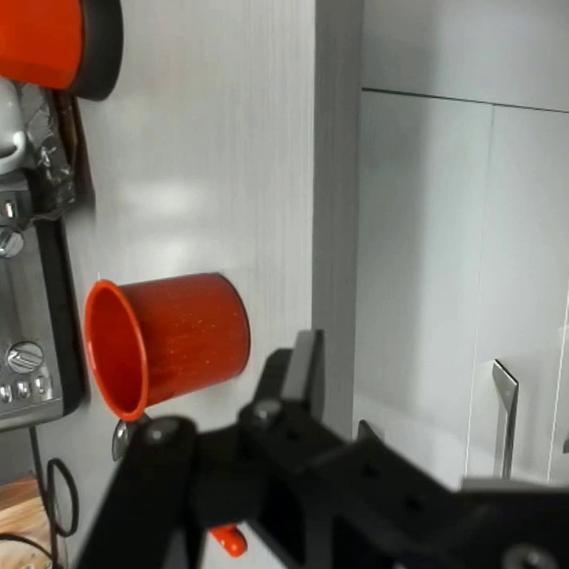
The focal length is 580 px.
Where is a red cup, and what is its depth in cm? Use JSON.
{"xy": [195, 335], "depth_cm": 36.5}
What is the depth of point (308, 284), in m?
0.349
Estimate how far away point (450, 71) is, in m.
0.496
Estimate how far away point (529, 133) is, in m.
0.592
